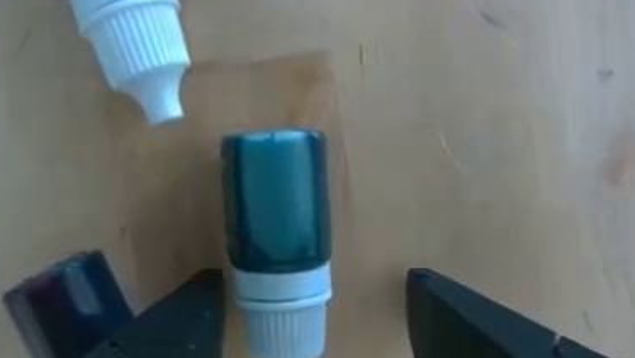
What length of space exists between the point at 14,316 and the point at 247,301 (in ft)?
0.133

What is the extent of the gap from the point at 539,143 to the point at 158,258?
2.90 inches

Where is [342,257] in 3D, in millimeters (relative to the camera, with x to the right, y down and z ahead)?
(4, 15, 103)

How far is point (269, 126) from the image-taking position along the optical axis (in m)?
0.101

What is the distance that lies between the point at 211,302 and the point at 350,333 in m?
0.030

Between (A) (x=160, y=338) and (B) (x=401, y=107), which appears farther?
(B) (x=401, y=107)

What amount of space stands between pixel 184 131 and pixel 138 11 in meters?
0.024

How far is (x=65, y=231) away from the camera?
98 millimetres

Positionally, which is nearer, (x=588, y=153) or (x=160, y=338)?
(x=160, y=338)

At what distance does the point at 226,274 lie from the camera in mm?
102

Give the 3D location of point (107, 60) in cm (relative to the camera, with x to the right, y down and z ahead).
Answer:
(-3.2, -1.8, 8.3)

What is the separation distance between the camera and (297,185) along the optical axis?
85mm

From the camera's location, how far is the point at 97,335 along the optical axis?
8.9 cm

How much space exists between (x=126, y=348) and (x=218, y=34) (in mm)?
57

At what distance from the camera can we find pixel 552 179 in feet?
0.350

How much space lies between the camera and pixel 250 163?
0.085m

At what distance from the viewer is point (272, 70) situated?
100 millimetres

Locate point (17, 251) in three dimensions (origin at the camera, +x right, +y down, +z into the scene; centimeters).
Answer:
(-5.5, 1.3, 9.7)

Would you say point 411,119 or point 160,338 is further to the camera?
point 411,119

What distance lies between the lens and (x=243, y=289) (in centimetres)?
8.8

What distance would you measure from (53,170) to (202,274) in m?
0.033
